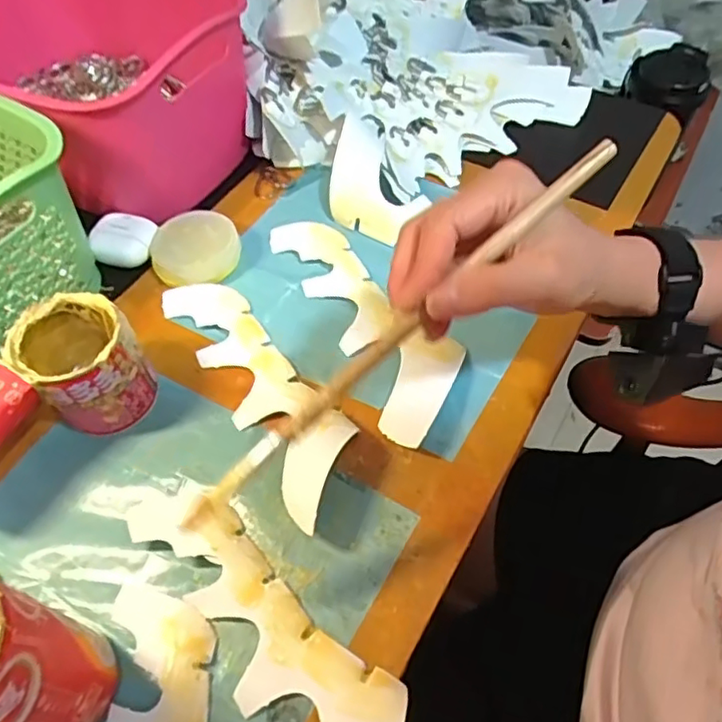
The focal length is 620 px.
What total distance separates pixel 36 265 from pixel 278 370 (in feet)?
0.55

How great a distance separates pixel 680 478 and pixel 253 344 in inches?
15.92

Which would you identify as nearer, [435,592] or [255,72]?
[435,592]

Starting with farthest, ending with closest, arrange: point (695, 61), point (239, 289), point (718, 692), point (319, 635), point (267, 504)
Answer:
point (695, 61) → point (239, 289) → point (267, 504) → point (319, 635) → point (718, 692)

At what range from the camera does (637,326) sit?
351 millimetres

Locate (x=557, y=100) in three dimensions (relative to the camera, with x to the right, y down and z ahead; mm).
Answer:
(193, -254, 612)

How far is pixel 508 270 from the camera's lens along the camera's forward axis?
28.5cm

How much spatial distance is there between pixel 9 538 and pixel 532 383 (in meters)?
0.35

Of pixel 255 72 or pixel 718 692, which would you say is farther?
pixel 255 72

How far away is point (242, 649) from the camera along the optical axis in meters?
0.35

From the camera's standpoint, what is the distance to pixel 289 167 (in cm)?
57.3

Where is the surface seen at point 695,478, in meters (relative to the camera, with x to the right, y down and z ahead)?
(0.308, 0.108, 0.546)

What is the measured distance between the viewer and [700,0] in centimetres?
85.3

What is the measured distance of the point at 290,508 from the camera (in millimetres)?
383

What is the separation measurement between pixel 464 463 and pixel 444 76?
0.43 metres

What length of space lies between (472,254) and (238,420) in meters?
0.21

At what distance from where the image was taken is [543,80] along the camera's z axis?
60.5cm

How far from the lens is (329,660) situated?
1.085ft

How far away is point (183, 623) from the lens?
1.134ft

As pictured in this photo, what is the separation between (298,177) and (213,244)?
0.12 meters

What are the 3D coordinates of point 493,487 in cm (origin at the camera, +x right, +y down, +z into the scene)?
(8.7, 8.3, 39.6)

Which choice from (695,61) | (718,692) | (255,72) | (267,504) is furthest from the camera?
(695,61)
